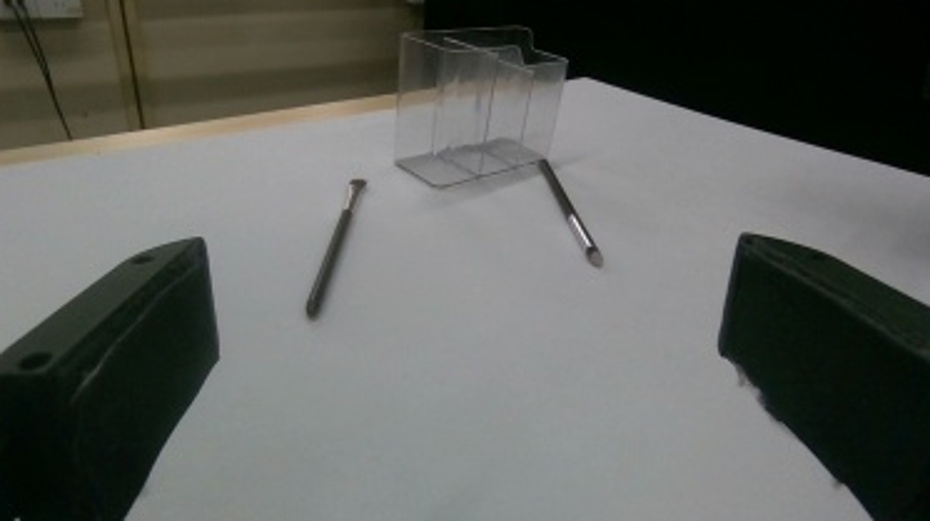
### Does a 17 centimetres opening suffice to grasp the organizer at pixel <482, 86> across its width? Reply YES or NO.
YES

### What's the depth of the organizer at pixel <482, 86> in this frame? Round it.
37 centimetres

